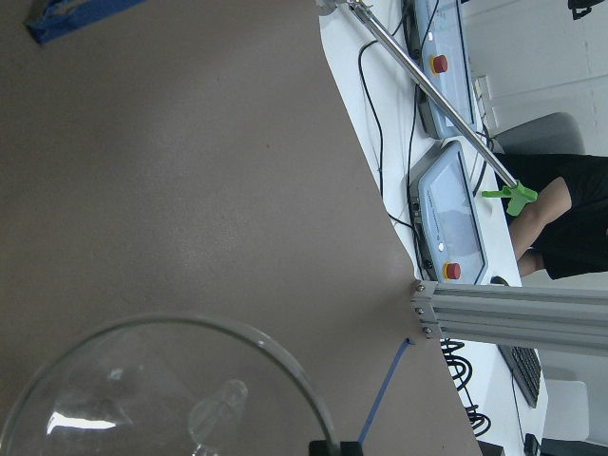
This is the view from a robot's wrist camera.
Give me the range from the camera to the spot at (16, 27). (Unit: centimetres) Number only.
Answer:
19.3
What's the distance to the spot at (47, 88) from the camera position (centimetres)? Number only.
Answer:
20.3
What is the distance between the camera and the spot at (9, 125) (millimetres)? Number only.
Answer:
189
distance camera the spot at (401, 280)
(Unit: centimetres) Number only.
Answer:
48.0
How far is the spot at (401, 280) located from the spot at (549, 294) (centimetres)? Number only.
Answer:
14.5
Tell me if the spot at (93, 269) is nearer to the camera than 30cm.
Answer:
yes
